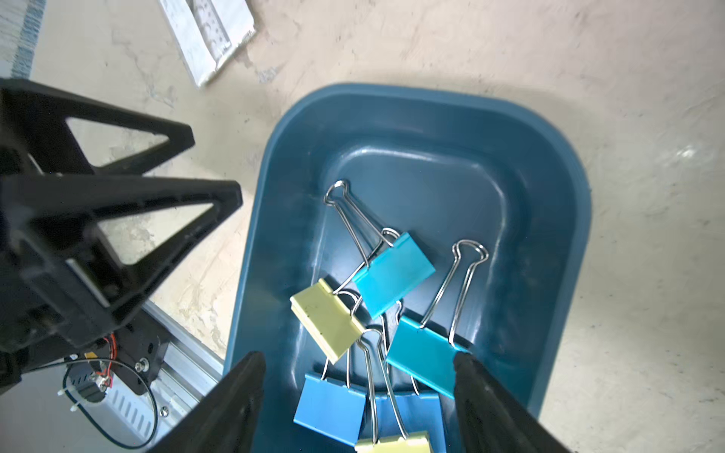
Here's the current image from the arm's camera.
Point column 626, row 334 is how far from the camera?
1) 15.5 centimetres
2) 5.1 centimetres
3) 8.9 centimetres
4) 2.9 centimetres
1

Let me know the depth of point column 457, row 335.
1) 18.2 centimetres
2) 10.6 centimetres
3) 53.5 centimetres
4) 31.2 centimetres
1

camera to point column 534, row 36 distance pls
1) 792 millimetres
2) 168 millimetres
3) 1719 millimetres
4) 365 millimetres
2

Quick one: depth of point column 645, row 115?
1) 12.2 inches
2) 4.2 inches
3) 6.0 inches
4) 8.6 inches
3

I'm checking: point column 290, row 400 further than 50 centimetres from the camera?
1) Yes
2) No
2

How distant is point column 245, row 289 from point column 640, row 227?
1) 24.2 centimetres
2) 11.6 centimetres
1

